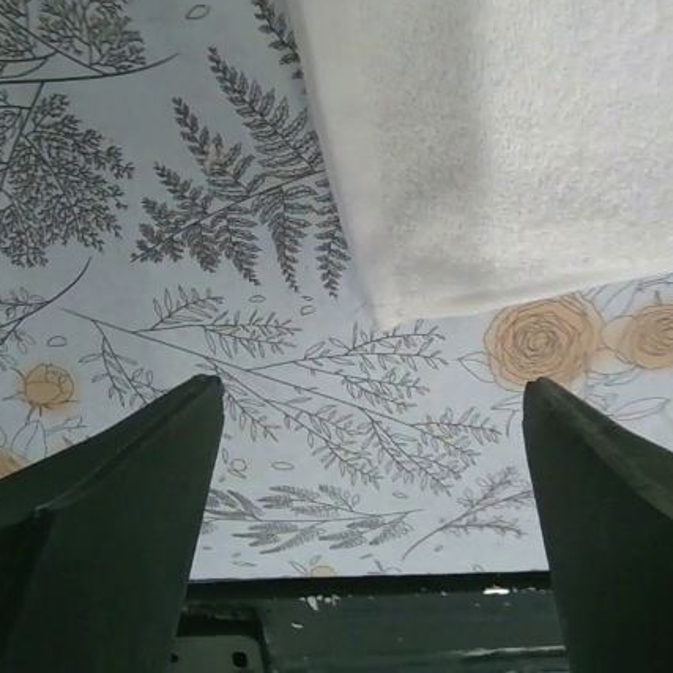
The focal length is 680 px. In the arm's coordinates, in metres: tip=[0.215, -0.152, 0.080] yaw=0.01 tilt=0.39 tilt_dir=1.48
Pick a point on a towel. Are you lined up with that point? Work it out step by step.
Towel: pixel (632, 96)
Going straight down, the gripper lands at: (365, 252)
Gap right in the image ≈ 0.077 m
Gap up in the image ≈ 0.049 m
Image right, in the arm's axes = (cos(yaw), sin(yaw)) = (cos(0.01), sin(0.01)) = (1.000, 0.010)
Image up, in the arm's axes = (-sin(yaw), cos(yaw)) = (-0.010, 1.000)
Move = gap right × image right + gap up × image up = 0.077 × (1.000, 0.010) + 0.049 × (-0.010, 1.000) = (0.077, 0.050) m
New position = tip + move = (0.215, -0.152) + (0.077, 0.050) = (0.292, -0.102) m
Distance to move = √(0.077² + 0.050²) = 0.092 m
Lined up (within 0.02 m)? 0.092 ≥ 0.02, so no
